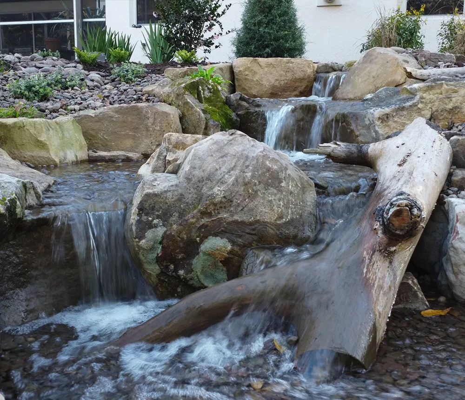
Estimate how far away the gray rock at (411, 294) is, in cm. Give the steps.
Edge pixels: (410, 272), (410, 309)
True span ≈ 25.2 cm
Span in the image = 309 - 272 = 37 px
Focal length ≈ 460 px
Depth = focal length * true span / span in the image = 460 * 25.2 / 37 = 313.3 cm
